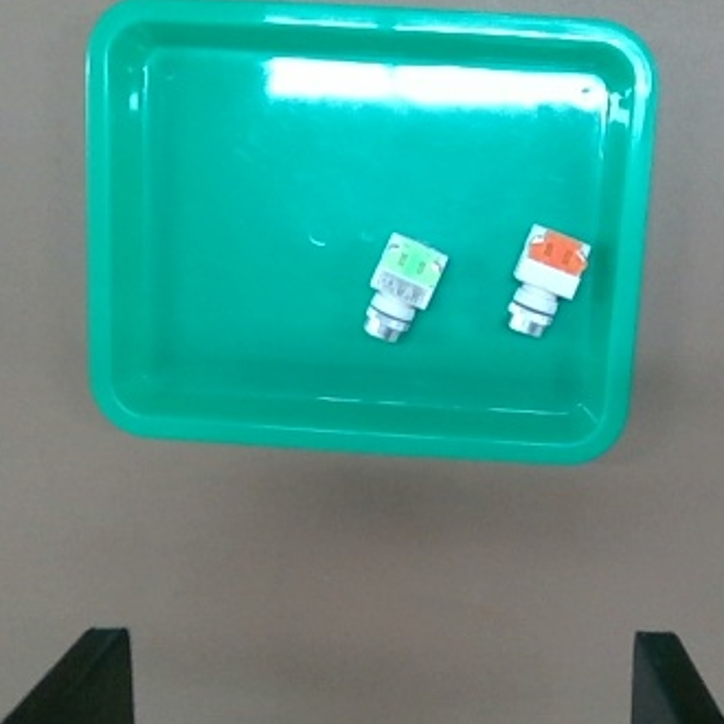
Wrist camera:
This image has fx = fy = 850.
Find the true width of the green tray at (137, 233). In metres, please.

Looks like 0.330 m.

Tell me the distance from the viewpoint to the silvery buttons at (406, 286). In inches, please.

That's 20.0 in.

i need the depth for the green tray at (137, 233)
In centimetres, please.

52.9 cm or so.

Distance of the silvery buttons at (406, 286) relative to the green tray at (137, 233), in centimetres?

About 17.4 cm.

